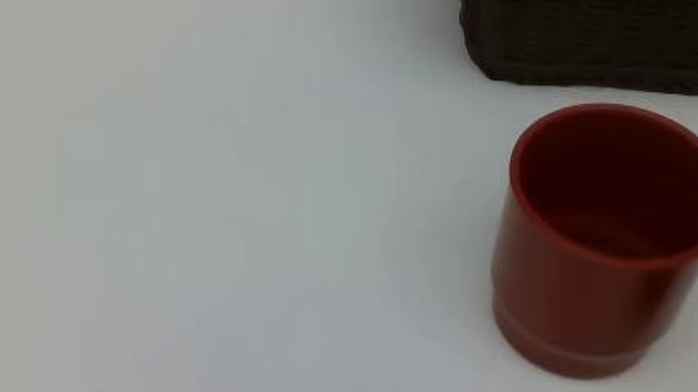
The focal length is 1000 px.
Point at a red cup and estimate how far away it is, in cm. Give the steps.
Pixel: (618, 211)
Edges: (521, 353), (663, 118)
Apparent size = sqrt((663 - 521)**2 + (353 - 118)**2) = 275 px
Actual size ~ 10.9 cm
Depth = focal length * actual size / apparent size = 1000 * 10.9 / 275 = 39.6 cm
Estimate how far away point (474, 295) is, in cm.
43.6
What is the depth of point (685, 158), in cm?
38.8
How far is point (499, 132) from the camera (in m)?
0.499
